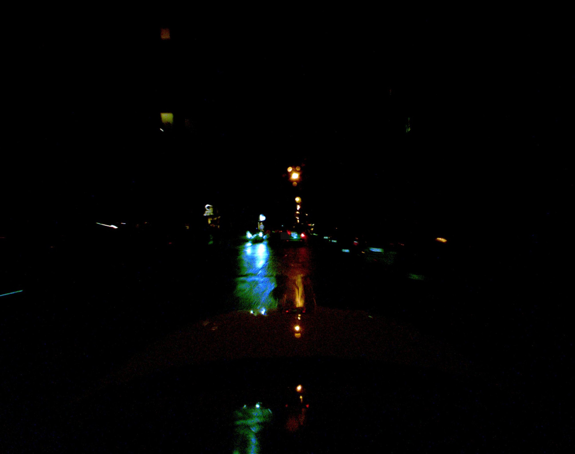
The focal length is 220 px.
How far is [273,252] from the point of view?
1350cm

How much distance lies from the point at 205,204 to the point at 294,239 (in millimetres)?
8300

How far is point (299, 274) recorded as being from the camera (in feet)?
24.8

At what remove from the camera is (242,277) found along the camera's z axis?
7.23m

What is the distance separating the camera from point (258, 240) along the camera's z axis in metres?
25.8

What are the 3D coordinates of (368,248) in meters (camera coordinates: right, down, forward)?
(2.60, 0.76, 7.25)

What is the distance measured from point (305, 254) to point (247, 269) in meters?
5.11

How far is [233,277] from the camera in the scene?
23.6 ft

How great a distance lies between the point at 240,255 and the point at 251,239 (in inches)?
540

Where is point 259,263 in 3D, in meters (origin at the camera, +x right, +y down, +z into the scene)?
(-1.40, 1.63, 9.46)

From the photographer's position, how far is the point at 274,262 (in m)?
9.67

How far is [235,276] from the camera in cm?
710

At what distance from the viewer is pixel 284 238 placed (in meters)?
19.3

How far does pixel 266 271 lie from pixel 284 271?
0.65 metres

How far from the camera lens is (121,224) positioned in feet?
52.7

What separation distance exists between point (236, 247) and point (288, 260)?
8.21 meters

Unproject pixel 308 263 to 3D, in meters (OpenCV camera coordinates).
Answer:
(0.76, 1.63, 9.56)

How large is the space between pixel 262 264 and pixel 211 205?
446 inches
